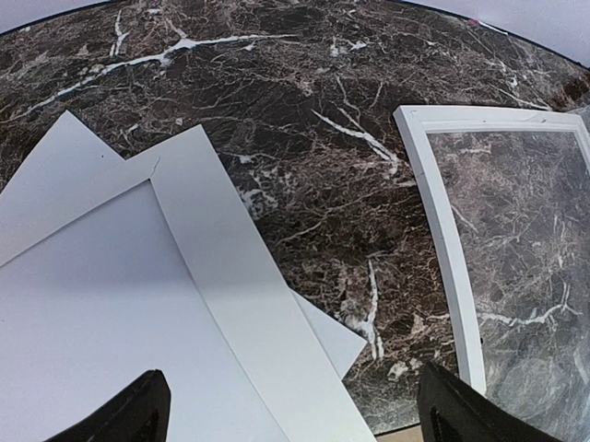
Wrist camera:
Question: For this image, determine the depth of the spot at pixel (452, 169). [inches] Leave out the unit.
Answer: 9.7

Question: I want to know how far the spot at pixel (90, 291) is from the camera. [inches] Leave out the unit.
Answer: 7.2

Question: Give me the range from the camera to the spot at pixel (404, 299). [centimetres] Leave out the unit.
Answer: 21.3

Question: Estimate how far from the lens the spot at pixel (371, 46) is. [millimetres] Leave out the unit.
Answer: 269

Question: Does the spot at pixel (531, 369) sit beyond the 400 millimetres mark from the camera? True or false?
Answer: false

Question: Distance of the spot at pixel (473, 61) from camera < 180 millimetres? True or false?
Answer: false

